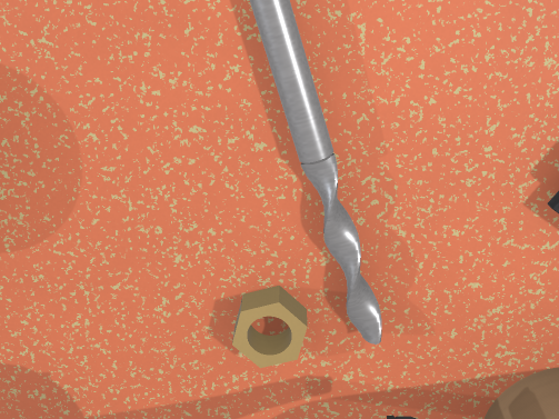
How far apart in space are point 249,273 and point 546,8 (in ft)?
0.347

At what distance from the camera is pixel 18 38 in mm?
166

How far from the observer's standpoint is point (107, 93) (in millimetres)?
171

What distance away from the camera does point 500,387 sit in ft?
0.667

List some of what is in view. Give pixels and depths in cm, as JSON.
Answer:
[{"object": "nut", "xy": [266, 343], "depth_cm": 19.3}]

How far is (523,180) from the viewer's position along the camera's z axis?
179 millimetres

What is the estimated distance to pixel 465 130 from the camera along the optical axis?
174mm

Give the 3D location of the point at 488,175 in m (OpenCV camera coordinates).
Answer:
(0.057, -0.009, 0.178)

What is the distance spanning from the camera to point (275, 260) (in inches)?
7.43

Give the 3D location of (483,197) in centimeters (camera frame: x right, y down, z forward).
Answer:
(5.6, -0.3, 18.1)

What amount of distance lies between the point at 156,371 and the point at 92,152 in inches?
2.82

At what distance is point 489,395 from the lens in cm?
20.4

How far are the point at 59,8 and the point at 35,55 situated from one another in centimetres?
1.4

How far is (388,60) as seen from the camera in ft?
0.548
